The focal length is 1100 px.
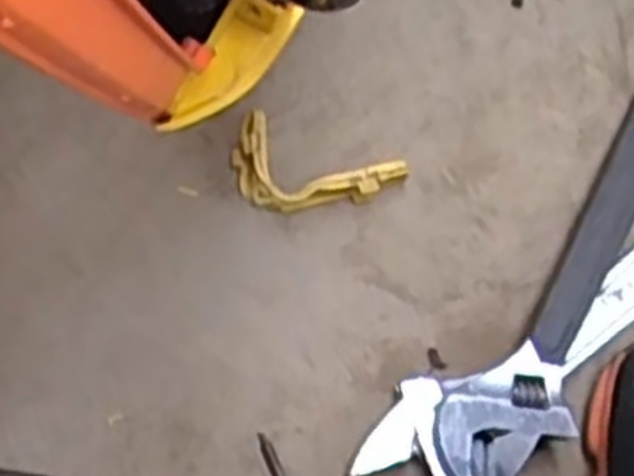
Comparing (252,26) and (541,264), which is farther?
(541,264)

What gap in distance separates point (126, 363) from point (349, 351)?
13.5 cm

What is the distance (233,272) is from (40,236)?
0.399 ft

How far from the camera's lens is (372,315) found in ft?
2.217

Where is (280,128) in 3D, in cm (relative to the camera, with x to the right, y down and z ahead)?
(-2.3, -6.9, 70.0)

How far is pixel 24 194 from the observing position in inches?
26.70

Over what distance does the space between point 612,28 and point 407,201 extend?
187mm

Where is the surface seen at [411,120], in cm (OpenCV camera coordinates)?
(6.1, -7.6, 71.6)

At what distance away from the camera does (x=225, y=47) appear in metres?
0.450

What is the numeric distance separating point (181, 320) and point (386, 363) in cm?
12.8

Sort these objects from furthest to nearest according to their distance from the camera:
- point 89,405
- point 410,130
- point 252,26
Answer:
1. point 410,130
2. point 89,405
3. point 252,26

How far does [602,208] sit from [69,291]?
1.099 ft

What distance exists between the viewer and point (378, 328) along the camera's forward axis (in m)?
0.674

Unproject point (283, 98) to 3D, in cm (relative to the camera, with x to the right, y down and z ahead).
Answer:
(-2.1, -8.9, 70.5)

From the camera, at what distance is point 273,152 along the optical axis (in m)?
0.696

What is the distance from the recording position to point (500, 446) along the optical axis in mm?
624

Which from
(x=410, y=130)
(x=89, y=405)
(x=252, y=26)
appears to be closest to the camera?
(x=252, y=26)

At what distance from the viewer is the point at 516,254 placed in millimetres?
694

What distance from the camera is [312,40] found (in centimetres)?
71.6

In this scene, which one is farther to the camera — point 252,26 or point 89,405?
point 89,405

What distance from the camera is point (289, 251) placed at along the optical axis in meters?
0.683

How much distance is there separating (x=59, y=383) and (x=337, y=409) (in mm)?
167

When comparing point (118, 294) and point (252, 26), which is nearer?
point (252, 26)
